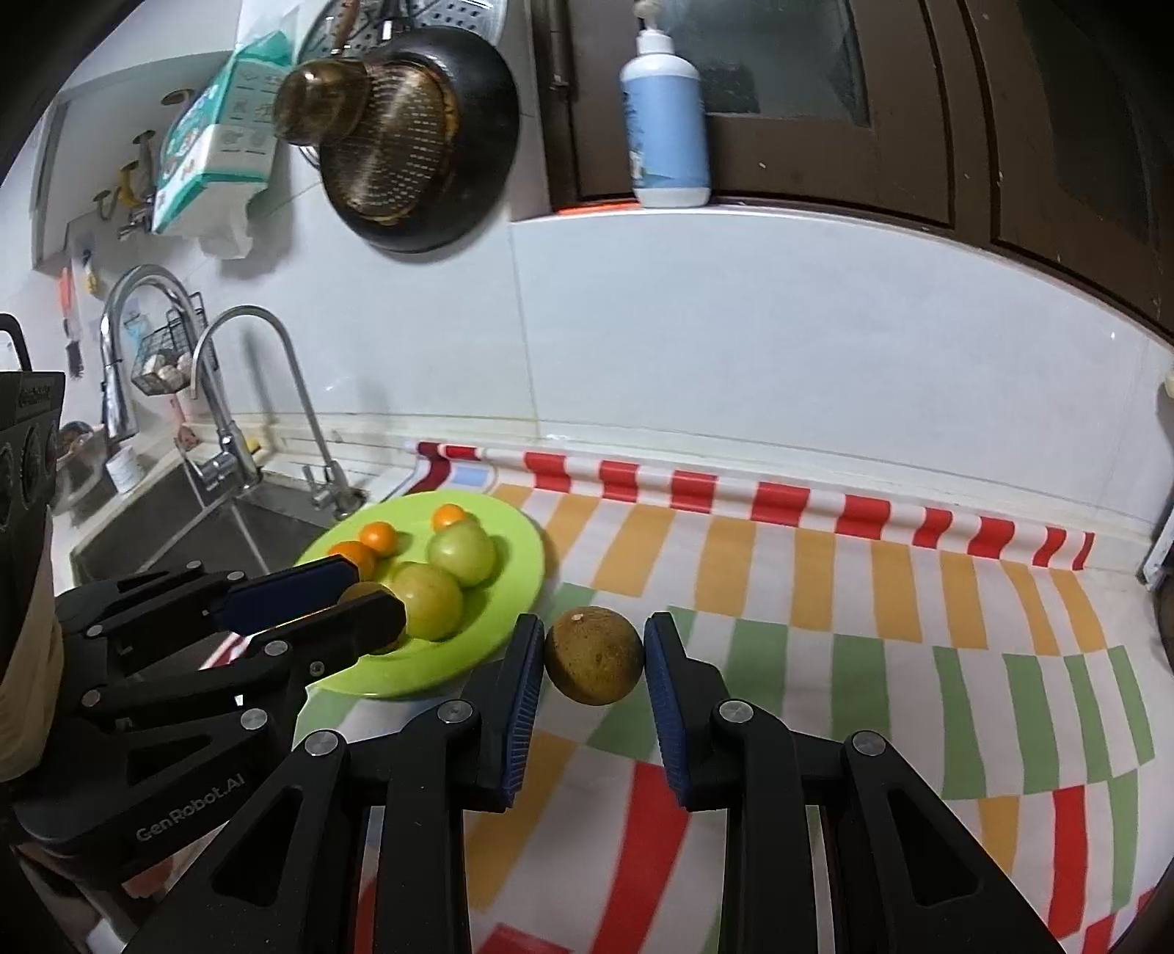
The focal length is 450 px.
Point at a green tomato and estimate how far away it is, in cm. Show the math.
Location: (462, 548)
Edges: (443, 529), (483, 581)
Apparent span = √((483 − 443)² + (581 − 529)²) = 66 px
Physical span ≈ 4.6 cm
Distance = focal length × physical span / apparent span = 450 × 4.6 / 66 = 31.4 cm
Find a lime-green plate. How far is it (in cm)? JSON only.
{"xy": [422, 664], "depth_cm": 25.5}
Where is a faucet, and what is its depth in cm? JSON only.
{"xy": [336, 492], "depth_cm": 44.3}
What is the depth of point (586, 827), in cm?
18.2
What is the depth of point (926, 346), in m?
0.25
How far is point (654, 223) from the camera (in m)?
0.28
